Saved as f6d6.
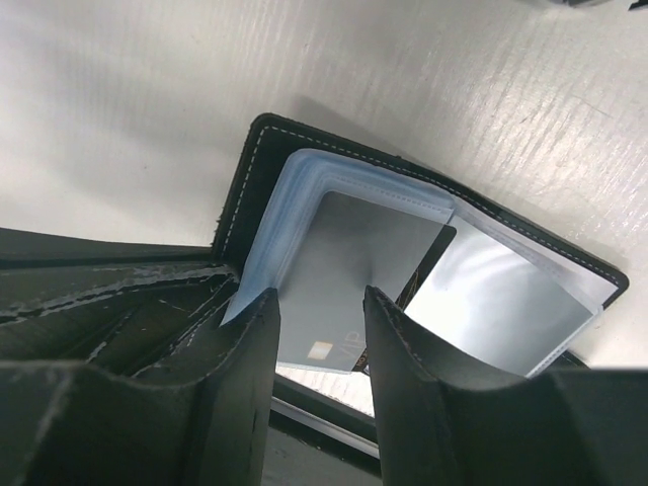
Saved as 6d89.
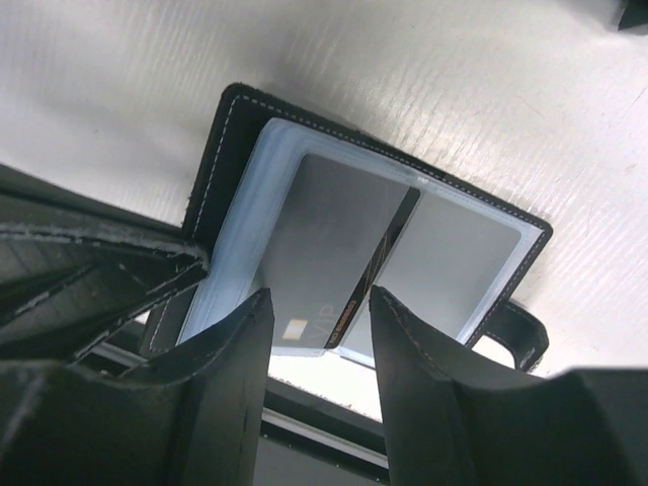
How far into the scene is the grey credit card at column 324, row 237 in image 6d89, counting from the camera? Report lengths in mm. 155 mm.
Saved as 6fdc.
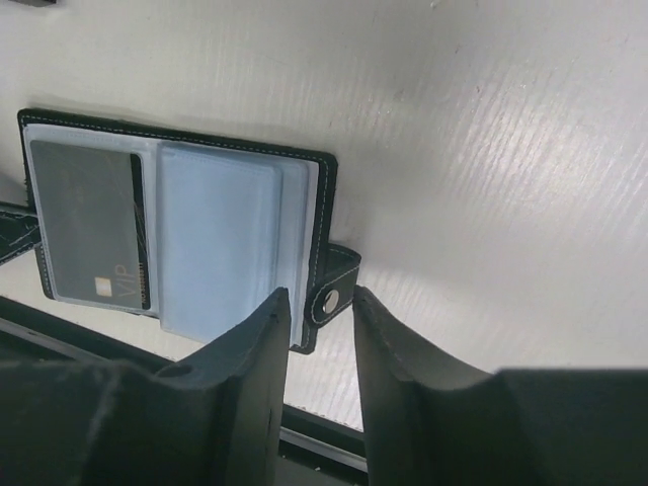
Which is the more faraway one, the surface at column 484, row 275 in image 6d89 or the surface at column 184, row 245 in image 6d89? Farther: the surface at column 484, row 275 in image 6d89
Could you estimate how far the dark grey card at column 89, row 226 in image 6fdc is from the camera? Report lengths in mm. 201 mm, roughly.
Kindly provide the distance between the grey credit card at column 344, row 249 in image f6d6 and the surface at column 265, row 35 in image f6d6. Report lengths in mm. Roughly 87 mm.
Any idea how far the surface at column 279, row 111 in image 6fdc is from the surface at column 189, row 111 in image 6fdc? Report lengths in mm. Close to 44 mm.
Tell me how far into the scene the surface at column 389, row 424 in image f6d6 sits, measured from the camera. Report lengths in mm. The surface at column 389, row 424 in image f6d6 sits about 89 mm away.
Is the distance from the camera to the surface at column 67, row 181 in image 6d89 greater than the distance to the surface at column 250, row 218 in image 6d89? yes
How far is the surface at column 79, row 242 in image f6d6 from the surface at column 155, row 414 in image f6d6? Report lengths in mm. About 76 mm, straight-line.
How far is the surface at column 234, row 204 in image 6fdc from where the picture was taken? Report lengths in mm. Estimated at 182 mm.
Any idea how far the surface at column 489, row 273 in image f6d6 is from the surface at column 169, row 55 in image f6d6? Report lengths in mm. Straight line: 157 mm.
